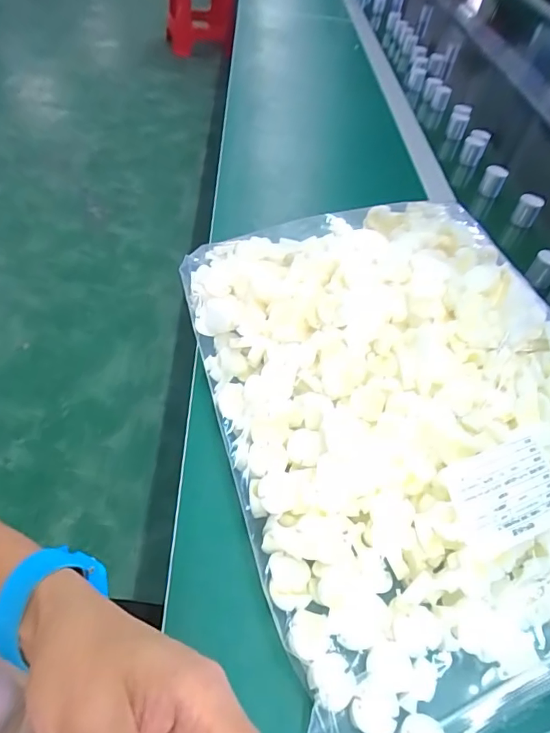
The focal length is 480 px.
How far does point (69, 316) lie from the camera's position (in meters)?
1.559

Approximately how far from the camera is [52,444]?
125.1 cm

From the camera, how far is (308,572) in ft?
1.028

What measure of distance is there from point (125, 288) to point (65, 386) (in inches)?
17.94

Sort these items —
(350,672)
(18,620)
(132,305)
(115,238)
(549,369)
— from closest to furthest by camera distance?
(18,620) → (350,672) → (549,369) → (132,305) → (115,238)

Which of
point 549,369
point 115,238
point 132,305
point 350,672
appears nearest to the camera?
point 350,672

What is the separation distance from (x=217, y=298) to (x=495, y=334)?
0.240 meters

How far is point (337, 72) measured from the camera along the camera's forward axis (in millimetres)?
867

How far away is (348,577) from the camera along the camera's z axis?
0.999 ft

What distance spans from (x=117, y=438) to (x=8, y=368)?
43.0cm

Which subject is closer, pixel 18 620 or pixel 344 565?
pixel 18 620

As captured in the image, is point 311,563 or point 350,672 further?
point 311,563

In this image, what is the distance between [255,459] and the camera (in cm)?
34.3

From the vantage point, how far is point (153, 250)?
1.821m

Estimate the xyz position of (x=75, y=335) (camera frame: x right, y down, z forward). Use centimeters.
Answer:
(-62.8, -9.7, 152.4)

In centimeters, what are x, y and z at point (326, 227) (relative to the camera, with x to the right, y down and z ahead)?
(4.9, -13.4, 46.6)

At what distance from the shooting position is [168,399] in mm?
1336

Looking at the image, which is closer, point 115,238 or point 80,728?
point 80,728

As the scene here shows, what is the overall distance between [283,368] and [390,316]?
100mm

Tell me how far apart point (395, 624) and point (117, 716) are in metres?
0.187

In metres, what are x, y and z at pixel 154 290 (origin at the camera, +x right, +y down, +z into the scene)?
(-0.416, -0.264, 1.669)

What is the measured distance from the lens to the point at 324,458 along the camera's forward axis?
322 millimetres

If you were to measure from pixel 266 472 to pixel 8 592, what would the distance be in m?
0.164
